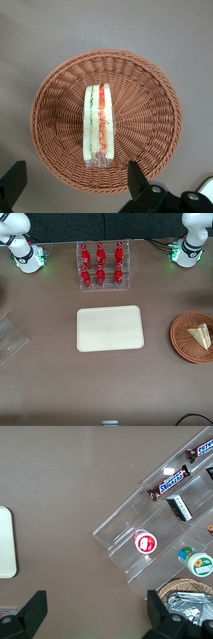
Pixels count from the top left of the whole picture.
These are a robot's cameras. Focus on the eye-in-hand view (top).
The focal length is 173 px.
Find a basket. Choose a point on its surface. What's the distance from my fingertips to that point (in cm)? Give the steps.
Where the fingertips would meet: pixel (78, 163), depth ≈ 16.3 cm
Basket: pixel (148, 115), depth ≈ 36.7 cm
Ahead = object depth − fingertip depth = 36.7 − 16.3 = 20.4 cm
Right of the fingertips ≈ 13.3 cm
Down from the fingertips ≈ -3.8 cm
Total distance = √(ahead² + right² + down²) = √(20.4² + 13.3² + (-3.8)²) = 24.6 cm
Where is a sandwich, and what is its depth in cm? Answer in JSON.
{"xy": [99, 126], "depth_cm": 28.5}
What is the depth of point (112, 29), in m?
0.349
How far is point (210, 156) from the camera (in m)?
0.401
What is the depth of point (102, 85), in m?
0.332
